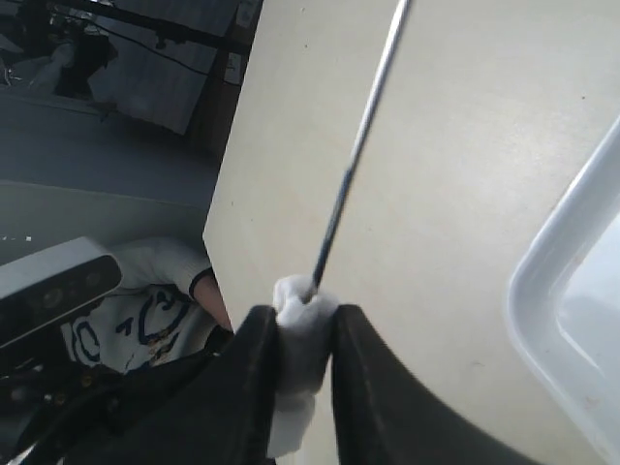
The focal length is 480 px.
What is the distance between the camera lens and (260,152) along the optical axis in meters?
0.61

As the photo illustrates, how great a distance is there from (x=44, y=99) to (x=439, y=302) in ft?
6.83

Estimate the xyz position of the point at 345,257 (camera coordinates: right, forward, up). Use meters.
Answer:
(0.029, 0.378, -0.036)

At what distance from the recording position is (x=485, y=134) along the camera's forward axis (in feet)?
0.86

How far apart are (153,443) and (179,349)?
1173mm

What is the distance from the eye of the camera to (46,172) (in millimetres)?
1411

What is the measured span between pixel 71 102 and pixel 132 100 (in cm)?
34.7

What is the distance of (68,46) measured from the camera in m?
1.79

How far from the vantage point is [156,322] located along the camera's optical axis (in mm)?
1210

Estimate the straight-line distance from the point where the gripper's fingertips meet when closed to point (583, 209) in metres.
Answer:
0.14

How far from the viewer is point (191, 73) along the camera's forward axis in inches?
64.28

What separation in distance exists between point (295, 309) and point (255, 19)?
1.68 metres

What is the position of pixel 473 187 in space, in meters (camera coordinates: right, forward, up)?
(0.091, 0.266, 0.014)

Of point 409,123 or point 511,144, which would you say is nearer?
point 511,144

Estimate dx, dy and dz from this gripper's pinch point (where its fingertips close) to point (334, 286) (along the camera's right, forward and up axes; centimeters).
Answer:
(2.1, 26.7, -2.8)

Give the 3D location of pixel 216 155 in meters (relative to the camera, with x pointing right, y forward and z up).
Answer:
(-0.338, 1.749, 0.207)

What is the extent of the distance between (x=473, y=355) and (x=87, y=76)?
71.57 inches

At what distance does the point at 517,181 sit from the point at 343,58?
0.797ft

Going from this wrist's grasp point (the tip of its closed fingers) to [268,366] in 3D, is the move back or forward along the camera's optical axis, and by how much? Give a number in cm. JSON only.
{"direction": "back", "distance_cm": 2.5}

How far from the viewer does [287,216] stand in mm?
497

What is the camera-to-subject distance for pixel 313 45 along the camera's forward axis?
0.50 metres

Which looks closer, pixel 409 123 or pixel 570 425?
pixel 570 425

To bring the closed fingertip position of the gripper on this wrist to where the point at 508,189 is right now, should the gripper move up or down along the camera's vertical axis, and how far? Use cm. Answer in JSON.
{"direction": "up", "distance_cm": 4.3}

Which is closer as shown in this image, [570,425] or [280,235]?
[570,425]

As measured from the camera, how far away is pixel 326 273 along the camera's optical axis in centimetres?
40.3

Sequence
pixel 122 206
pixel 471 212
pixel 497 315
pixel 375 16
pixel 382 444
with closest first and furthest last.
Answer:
1. pixel 382 444
2. pixel 497 315
3. pixel 471 212
4. pixel 375 16
5. pixel 122 206

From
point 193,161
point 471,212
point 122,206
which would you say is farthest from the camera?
point 193,161
